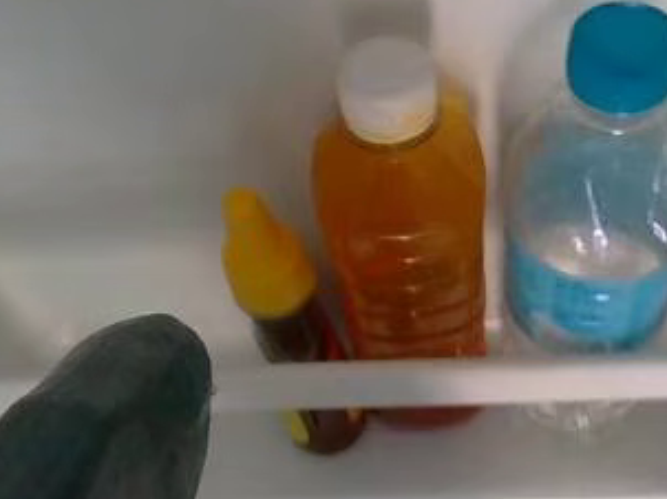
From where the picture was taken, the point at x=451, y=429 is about 37.3 centimetres away.
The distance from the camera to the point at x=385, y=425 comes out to 38.1 centimetres.
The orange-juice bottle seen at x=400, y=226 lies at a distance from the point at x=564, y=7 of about 8.1 centimetres.
